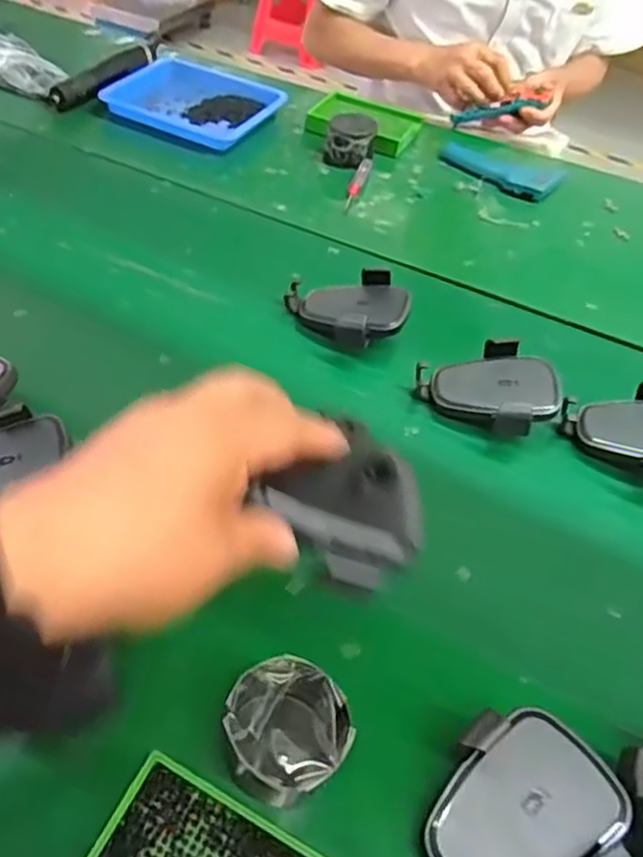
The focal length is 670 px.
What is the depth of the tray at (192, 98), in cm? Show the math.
Opposite edges: (97, 96), (287, 99)
True size ≈ 27.1 cm
Size in the image = √((287 - 97)² + (99 - 96)²) = 190 px
Depth = focal length × true size / size in the image = 670 × 27.1 / 190 = 95.6 cm
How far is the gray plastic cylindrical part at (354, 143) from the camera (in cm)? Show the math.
Opposite edges: (350, 112), (350, 168)
True size ≈ 7.4 cm
Size in the image = 168 - 112 = 56 px
Depth = focal length × true size / size in the image = 670 × 7.4 / 56 = 88.5 cm
